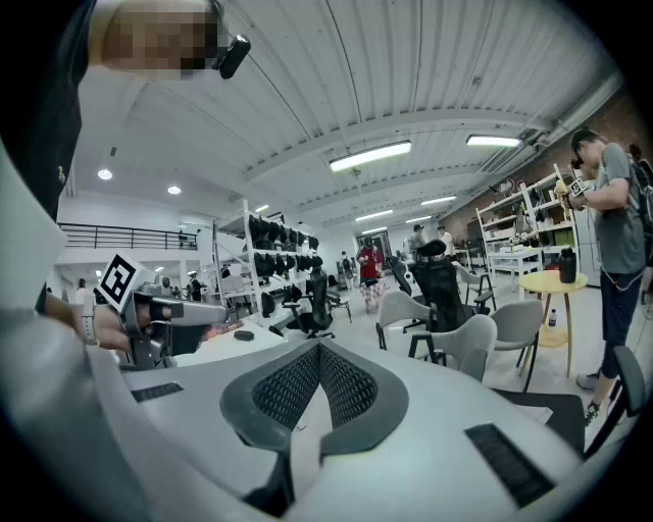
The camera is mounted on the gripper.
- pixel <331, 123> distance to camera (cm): 159.0
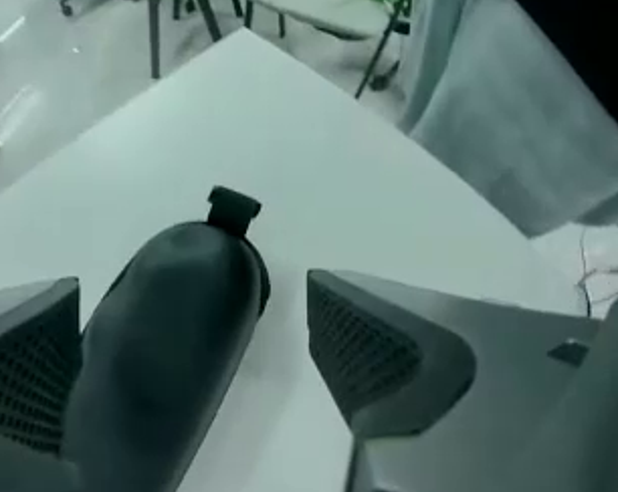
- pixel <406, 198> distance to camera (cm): 23.1
